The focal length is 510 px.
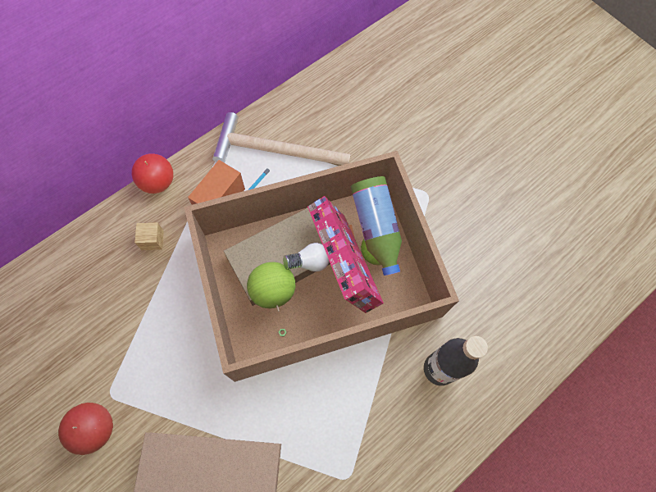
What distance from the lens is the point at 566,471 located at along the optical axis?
1472mm

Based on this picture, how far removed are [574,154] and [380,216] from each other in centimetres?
51.0

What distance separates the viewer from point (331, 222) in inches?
34.99

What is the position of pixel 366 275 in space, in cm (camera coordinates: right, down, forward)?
(6.6, 5.1, 87.8)

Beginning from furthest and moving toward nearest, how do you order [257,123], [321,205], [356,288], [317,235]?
[257,123] → [317,235] → [321,205] → [356,288]

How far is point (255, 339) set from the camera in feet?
3.09

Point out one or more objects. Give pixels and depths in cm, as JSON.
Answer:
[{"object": "bottle", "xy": [454, 360], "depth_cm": 77.2}, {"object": "hammer", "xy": [270, 145], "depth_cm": 106.3}, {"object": "box", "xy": [344, 256], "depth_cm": 85.1}]

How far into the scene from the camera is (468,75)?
46.04 inches

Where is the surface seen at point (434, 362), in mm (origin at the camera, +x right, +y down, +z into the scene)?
(175, 191, 847)

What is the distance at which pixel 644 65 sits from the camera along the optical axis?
46.83 inches

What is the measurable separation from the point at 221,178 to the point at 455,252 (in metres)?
0.48

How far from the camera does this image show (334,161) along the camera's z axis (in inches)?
41.74

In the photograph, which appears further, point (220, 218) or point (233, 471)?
point (220, 218)

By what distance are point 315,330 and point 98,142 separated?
56.4cm

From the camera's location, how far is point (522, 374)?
0.93m

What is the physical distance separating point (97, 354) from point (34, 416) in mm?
142

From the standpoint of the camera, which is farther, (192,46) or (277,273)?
(192,46)

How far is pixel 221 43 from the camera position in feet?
3.41
